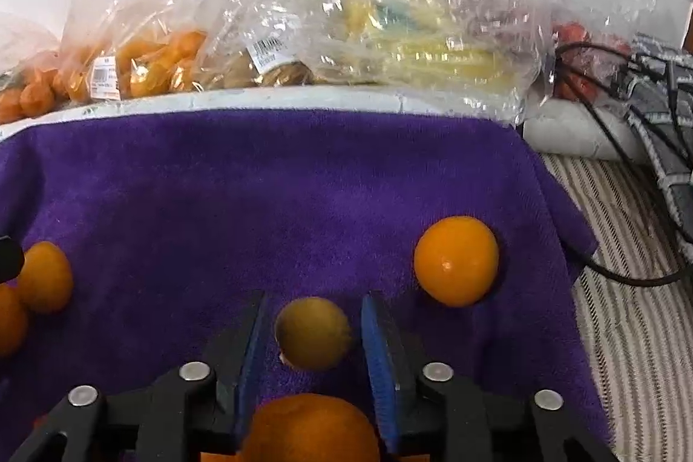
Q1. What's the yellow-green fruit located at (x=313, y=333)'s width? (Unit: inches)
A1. I'd put it at 1.0 inches.

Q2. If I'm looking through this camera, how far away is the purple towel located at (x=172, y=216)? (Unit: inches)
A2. Close to 7.5 inches.

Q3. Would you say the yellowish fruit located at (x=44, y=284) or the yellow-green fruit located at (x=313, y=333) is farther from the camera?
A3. That would be the yellowish fruit.

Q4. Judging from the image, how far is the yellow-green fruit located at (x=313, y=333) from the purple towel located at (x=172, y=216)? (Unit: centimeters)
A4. Somewhere around 11.0 centimeters.

